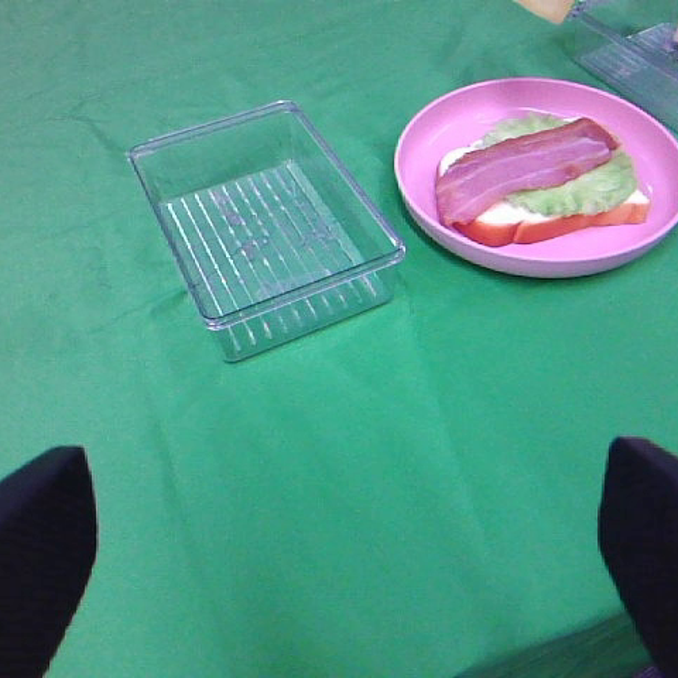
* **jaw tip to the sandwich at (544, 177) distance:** 423 millimetres
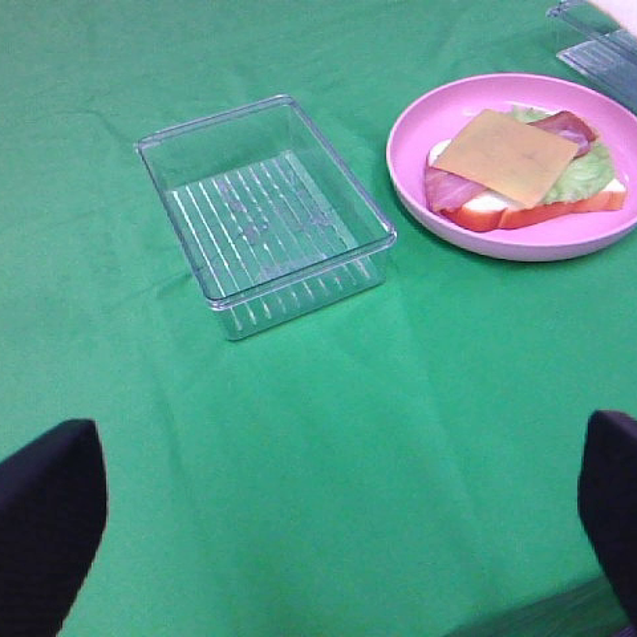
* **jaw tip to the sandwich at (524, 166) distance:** 424 millimetres
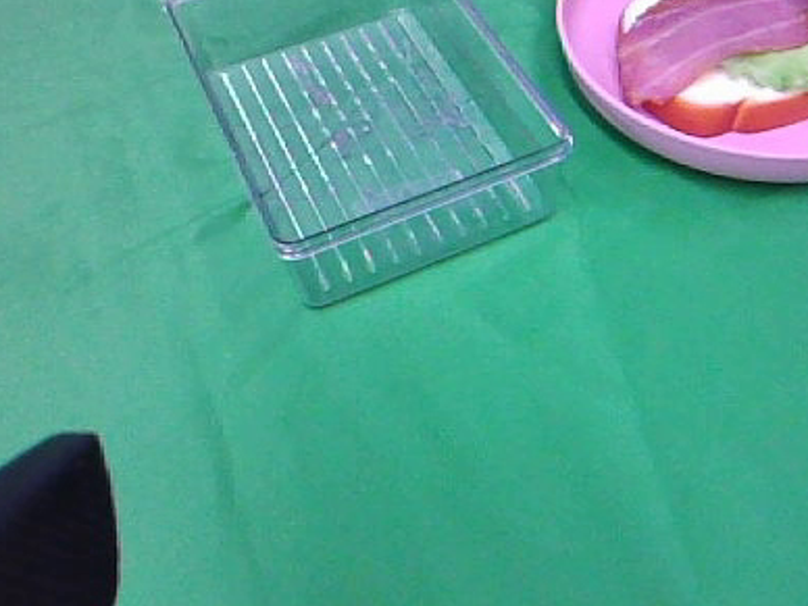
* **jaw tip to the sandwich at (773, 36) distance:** 421 millimetres
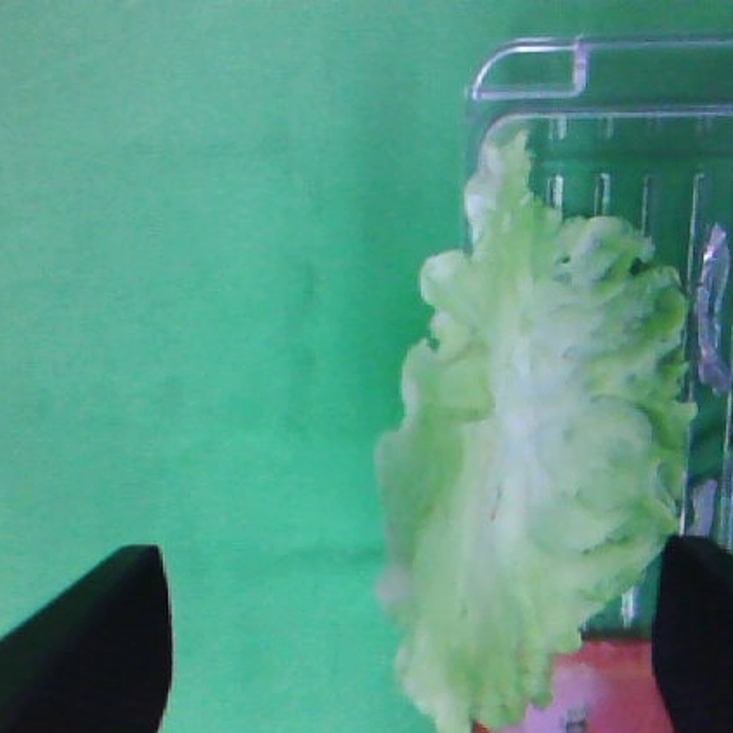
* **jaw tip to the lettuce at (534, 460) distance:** 78 millimetres
